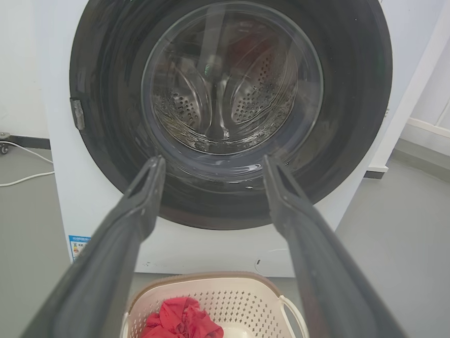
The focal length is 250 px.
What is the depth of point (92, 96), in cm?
37.4
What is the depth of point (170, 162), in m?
0.478
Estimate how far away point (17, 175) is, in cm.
91.8
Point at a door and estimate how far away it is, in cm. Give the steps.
Position in the image: (352, 74)
Edge pixels: (70, 101), (387, 101)
Apparent size = 387 − 70 = 317 px
True size ≈ 49.4 cm
Depth = focal length × true size ÷ apparent size = 250 × 49.4 ÷ 317 = 39.0 cm
